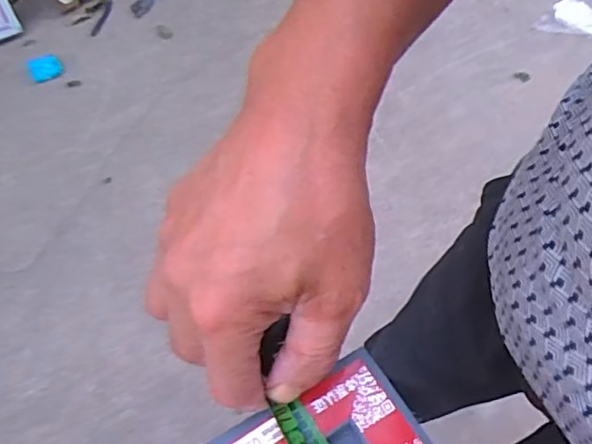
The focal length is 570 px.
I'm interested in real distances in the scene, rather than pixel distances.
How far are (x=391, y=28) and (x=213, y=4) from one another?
5.382ft

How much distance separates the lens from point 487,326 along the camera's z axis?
0.454 meters

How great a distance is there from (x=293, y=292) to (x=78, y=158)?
1.352 meters

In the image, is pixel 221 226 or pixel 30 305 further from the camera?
pixel 30 305

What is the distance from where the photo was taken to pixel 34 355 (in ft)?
3.868

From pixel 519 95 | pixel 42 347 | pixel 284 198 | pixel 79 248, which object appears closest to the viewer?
pixel 284 198

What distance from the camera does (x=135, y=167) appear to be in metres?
1.443

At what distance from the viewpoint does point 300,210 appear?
221 mm

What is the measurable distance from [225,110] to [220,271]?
4.640 ft

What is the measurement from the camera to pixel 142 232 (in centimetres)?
135.2

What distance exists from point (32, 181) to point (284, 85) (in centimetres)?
133.8

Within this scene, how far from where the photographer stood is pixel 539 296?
0.337m

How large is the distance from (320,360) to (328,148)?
3.84 inches

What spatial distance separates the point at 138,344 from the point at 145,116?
635 mm

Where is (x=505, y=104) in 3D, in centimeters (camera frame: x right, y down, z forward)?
(59.7, -33.6, 163.5)

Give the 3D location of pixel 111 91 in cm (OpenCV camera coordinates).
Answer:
(-50.1, -35.5, 155.6)

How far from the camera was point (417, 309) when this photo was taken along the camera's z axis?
68.7 cm

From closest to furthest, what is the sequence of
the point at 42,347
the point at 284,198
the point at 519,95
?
the point at 284,198, the point at 42,347, the point at 519,95

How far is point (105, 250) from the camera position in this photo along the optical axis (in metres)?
1.319

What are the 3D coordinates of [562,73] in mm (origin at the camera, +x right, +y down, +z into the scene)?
(780, -435, 1676)

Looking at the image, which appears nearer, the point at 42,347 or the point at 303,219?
the point at 303,219

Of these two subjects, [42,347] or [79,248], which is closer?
[42,347]

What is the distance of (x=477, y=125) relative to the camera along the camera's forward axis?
1.598 meters
